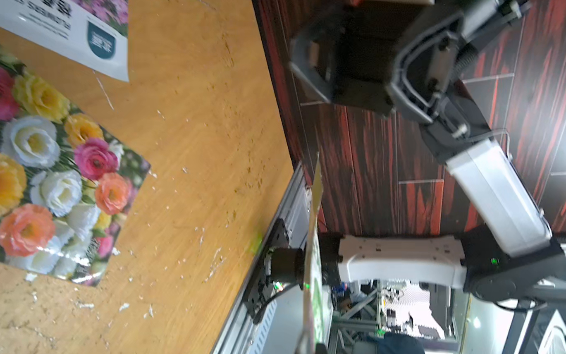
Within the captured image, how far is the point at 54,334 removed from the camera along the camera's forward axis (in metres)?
0.214

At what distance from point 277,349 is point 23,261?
498mm

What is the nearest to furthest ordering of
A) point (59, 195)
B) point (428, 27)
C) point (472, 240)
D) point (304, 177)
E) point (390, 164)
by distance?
1. point (428, 27)
2. point (59, 195)
3. point (472, 240)
4. point (390, 164)
5. point (304, 177)

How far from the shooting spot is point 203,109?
0.400 metres

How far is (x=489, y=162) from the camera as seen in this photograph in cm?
29.7

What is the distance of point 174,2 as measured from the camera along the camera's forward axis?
0.364 m

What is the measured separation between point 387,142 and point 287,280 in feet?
1.320

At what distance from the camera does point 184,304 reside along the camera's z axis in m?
0.337

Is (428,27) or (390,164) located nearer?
(428,27)

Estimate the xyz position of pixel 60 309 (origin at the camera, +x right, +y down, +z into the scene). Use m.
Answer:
(-0.168, 0.095, 0.220)

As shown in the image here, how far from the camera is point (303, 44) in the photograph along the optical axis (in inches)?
7.29

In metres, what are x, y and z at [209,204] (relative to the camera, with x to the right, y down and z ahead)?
(-0.100, 0.038, 0.399)

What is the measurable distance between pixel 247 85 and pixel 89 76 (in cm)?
29.8

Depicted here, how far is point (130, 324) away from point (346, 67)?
0.294 m

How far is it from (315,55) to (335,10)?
3.4cm

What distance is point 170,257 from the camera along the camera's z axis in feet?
1.065

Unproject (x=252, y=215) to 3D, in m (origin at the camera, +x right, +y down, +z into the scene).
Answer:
(-0.052, 0.069, 0.516)

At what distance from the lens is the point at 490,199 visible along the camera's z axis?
326mm

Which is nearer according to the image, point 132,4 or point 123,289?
point 123,289

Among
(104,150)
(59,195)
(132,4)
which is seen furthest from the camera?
(132,4)

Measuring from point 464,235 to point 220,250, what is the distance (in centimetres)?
39.0

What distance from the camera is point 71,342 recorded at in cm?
22.3

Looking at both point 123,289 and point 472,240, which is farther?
point 472,240
